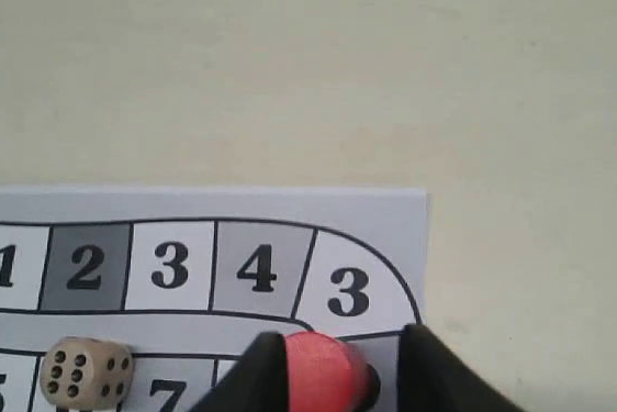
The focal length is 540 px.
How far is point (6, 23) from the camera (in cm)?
32.4
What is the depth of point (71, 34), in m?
0.31
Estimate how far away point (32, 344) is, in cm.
27.4
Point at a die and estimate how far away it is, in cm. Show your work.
Location: (86, 372)
Endpoints: (80, 410), (92, 339)
Size in the image = √((92 - 80)² + (410 - 339)²) = 72 px
Actual size ≈ 3.1 cm
Distance = focal length × actual size / size in the image = 540 × 3.1 / 72 = 23.2 cm
